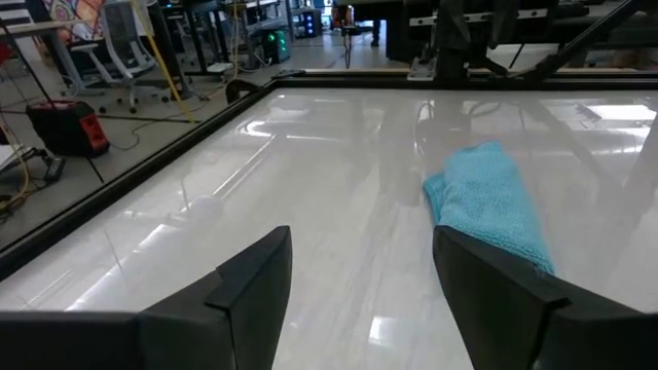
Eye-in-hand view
pixel (369, 244) depth (mm): 295
more distant of pixel (133, 53) / pixel (468, 90): pixel (133, 53)
sensor-to-pixel (285, 112) distance (mm): 604
pixel (143, 130) vs pixel (424, 272) closest: pixel (424, 272)
pixel (334, 150) depth estimate (mm): 456
